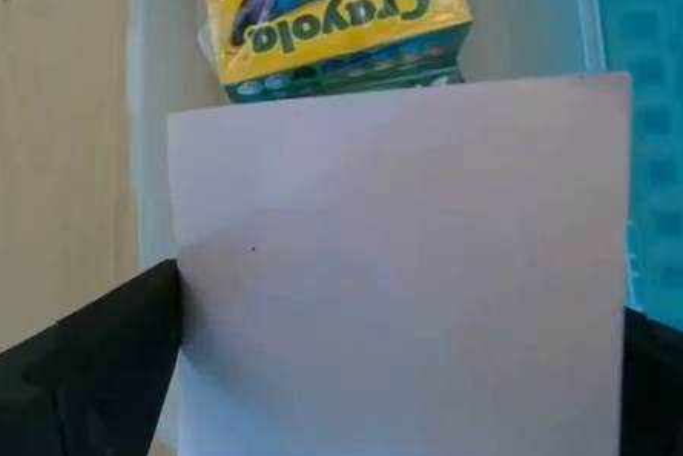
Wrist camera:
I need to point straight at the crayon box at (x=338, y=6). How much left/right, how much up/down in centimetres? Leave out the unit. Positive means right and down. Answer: (0.3, -5.7)
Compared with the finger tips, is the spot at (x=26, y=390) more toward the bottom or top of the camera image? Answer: bottom
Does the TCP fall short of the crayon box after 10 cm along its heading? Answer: no
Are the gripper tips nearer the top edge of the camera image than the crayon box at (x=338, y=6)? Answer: no
